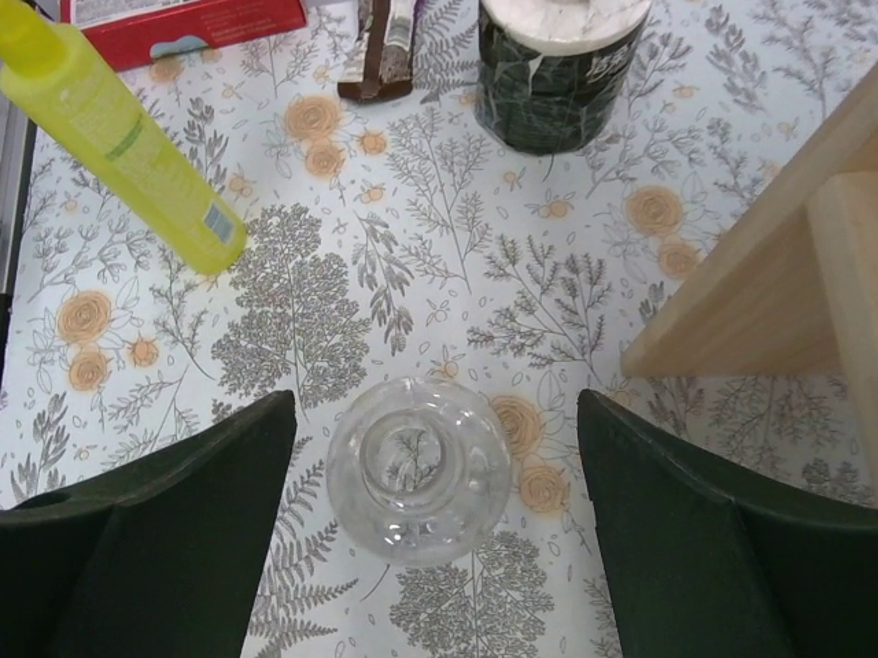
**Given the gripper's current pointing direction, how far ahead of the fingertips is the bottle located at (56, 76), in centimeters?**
14.7 centimeters.

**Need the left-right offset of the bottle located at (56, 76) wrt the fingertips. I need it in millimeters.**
Probably 161 millimeters to the left.

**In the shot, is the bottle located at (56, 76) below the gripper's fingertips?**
No.

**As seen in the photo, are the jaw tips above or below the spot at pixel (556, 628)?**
In the photo, the jaw tips are above the spot at pixel (556, 628).

